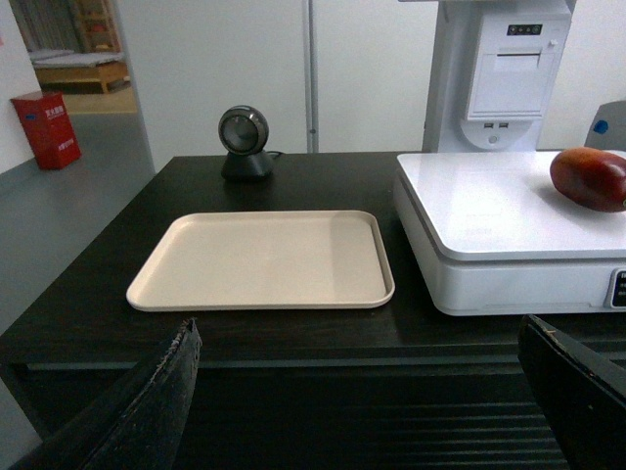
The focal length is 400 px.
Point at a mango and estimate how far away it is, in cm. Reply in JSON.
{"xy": [591, 178], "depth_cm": 40.2}
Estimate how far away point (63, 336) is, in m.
0.404
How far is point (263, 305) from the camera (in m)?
0.426
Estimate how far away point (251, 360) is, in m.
0.387
